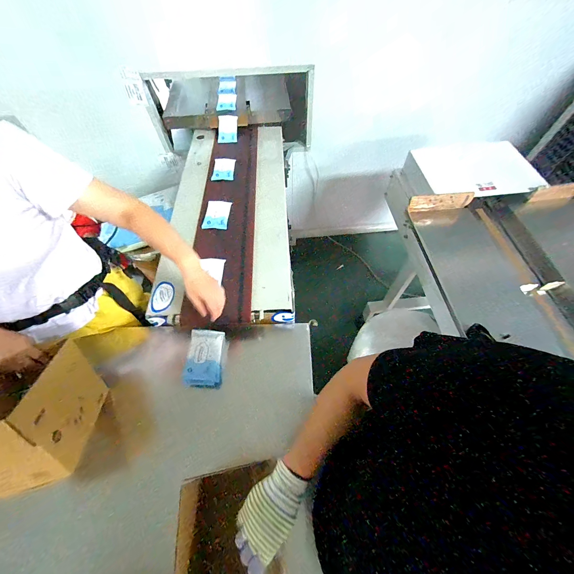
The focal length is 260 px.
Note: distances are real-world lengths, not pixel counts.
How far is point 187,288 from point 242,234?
366 millimetres

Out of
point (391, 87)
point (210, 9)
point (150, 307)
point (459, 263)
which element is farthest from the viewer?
point (210, 9)

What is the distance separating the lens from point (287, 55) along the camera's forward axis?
1.318 metres

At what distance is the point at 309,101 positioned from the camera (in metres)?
1.396

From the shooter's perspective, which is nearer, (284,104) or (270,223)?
(270,223)

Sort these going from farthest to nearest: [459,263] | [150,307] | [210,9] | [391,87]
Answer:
[210,9], [391,87], [459,263], [150,307]

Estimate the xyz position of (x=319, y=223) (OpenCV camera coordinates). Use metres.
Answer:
(0.245, -0.483, 1.947)

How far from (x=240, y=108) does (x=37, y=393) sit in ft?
4.748

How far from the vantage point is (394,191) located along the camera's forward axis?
1.280m

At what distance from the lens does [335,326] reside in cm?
146.7

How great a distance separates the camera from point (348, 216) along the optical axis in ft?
5.686

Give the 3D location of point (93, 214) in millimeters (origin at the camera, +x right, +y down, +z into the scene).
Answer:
(-434, -163, 574)

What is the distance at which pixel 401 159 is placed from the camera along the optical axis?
46.89 inches

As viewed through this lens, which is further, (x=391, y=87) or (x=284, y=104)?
(x=284, y=104)

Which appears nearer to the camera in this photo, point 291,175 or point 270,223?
point 270,223

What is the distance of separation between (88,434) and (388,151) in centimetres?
151.9

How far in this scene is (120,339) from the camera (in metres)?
0.879

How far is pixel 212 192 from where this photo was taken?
3.449 ft

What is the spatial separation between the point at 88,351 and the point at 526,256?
141.7cm

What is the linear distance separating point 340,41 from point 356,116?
300 millimetres

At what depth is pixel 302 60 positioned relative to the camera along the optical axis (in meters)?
1.282

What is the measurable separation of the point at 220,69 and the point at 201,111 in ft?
1.342

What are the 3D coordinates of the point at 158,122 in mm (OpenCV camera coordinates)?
(-680, -868, 1356)
